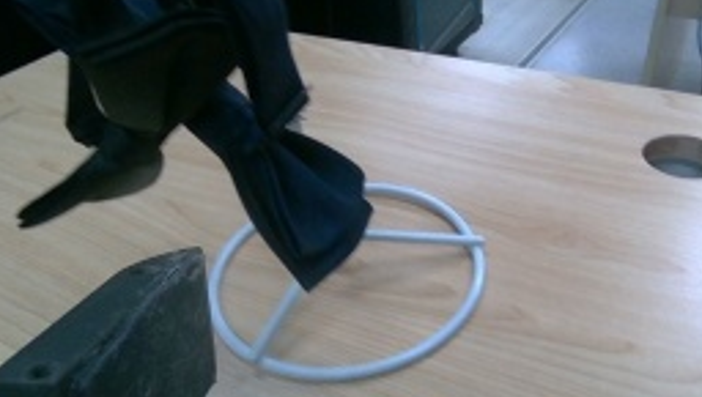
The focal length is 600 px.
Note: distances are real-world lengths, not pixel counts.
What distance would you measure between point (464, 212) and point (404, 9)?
1297mm

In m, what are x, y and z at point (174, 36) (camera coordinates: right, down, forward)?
(-0.042, -0.039, 0.153)

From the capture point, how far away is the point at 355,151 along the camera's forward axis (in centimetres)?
38.8

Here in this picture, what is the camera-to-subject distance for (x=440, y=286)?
11.09 inches

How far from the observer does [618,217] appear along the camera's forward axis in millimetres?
304

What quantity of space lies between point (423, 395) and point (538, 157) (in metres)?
0.185

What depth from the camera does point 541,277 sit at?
27.7 cm

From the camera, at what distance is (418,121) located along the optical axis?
0.411 meters

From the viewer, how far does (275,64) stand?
0.157 meters

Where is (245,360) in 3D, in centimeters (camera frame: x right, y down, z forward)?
(-4.5, 7.0, 25.9)

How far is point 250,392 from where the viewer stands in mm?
248

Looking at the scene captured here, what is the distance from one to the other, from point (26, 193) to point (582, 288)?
0.340 m

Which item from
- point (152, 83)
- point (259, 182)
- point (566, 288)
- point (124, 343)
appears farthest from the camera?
point (566, 288)

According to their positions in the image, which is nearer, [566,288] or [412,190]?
[566,288]

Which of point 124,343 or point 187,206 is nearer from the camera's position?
point 124,343

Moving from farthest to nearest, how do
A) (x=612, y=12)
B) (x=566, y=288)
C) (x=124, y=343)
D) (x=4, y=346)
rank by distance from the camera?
(x=612, y=12), (x=4, y=346), (x=566, y=288), (x=124, y=343)

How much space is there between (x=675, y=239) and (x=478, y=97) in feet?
0.615

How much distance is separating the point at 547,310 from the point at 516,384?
43 millimetres

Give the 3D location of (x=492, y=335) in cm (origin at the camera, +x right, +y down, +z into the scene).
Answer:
(6.2, 6.0, 25.4)

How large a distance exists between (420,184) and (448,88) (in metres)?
0.124

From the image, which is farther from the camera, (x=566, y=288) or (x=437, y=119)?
(x=437, y=119)

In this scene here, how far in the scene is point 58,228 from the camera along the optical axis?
363 millimetres

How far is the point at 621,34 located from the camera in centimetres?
198.8
